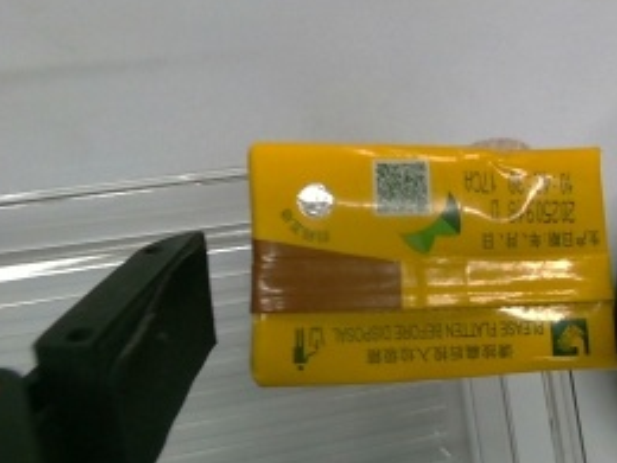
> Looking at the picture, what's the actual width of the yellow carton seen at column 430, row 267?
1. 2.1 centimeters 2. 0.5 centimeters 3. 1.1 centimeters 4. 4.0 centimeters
4.
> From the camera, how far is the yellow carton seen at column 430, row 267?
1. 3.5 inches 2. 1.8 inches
1.
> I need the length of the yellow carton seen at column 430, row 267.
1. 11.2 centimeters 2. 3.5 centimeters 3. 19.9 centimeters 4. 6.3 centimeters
4.
